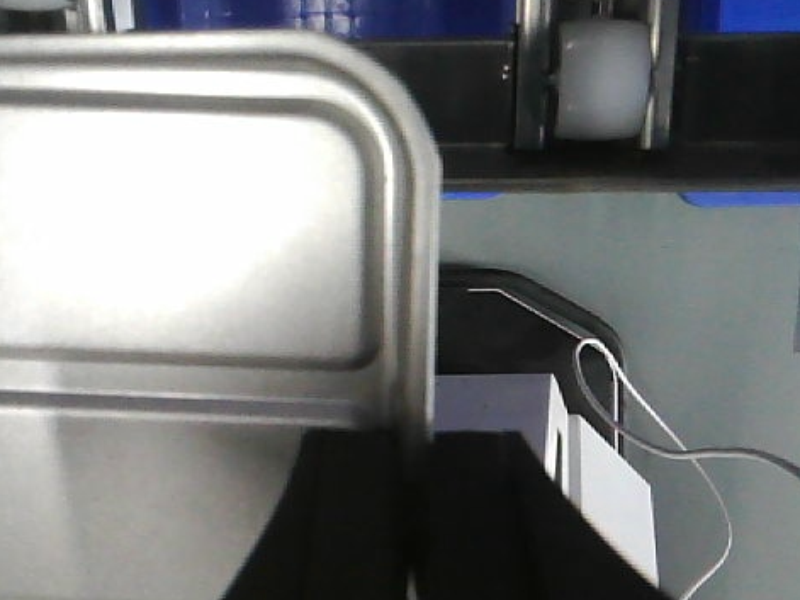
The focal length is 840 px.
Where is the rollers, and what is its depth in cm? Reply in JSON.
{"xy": [607, 53], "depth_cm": 20.9}
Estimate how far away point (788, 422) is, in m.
0.932
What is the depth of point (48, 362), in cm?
12.8
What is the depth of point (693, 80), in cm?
22.2
